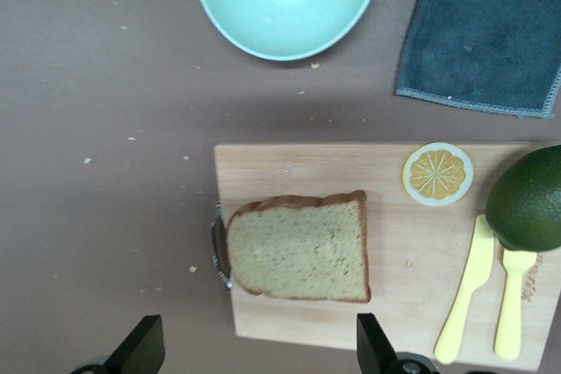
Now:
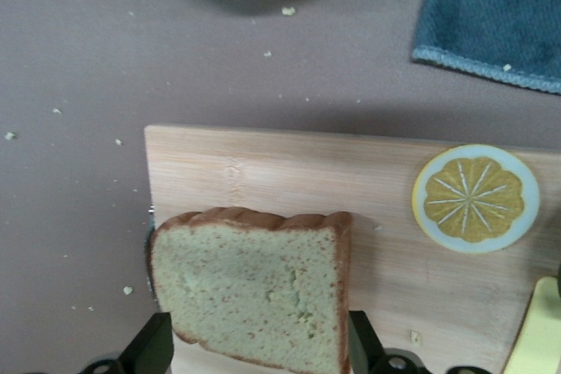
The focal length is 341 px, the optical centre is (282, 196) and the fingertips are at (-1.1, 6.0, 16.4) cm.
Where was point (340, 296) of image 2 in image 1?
[363, 243]
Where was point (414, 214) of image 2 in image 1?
[404, 187]
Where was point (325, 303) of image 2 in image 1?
[354, 249]
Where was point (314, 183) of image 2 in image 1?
[339, 174]
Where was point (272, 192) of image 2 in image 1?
[311, 182]
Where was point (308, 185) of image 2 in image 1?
[335, 175]
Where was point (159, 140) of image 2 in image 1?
[226, 154]
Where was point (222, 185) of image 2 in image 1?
[275, 181]
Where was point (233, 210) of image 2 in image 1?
[285, 197]
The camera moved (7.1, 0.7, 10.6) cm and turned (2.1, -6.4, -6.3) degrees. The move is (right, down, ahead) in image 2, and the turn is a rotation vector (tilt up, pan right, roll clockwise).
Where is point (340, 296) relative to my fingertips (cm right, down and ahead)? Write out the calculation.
Same point in image 1: (363, 243)
Lens distortion: small
Without the rotation = (363, 243) rotated by (-2.1, 6.4, 6.3) degrees = (398, 269)
Parallax in x = 398 − 340 = 58 px
Pixels from centre = 398 − 282 = 116 px
Depth = (focal length × move right − pixels from centre × move ahead) / parallax = (341 × 7.1 − 116 × 10.6) / 58 = (2421.1 − 1229.6) / 58 = 1191.5 / 58 = 20.5 cm
Right of the camera = (x − centre x) × depth / focal length = (340 − 282) × 20.5 / 341 = 3.5 cm
Down from the camera = (y − centre y) × depth / focal length = (296 − 196) × 20.5 / 341 = 6.0 cm
From the fingertips = (right, down, depth) − fingertips = (3.5, 6.0, 20.5) − (-1.1, 6.0, 16.4) = (4.6, 0.0, 4.1) cm
Between the fingers? no
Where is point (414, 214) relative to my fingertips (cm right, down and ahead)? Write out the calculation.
Same point in image 1: (404, 187)
Lens distortion: small
Without the rotation = (404, 187) rotated by (-2.1, 6.4, 6.3) degrees = (449, 216)
Parallax in x = 449 − 414 = 35 px
Pixels from centre = 449 − 282 = 167 px
Depth = (focal length × move right − pixels from centre × move ahead) / parallax = (341 × 7.1 − 167 × 10.6) / 35 = (2421.1 − 1770.2) / 35 = 650.9 / 35 = 18.6 cm
Right of the camera = (x − centre x) × depth / focal length = (414 − 282) × 18.6 / 341 = 7.2 cm
Down from the camera = (y − centre y) × depth / focal length = (214 − 196) × 18.6 / 341 = 1.0 cm
From the fingertips = (right, down, depth) − fingertips = (7.2, 1.0, 18.6) − (-1.1, 6.0, 16.4) = (8.3, -5.0, 2.2) cm
Between the fingers? no
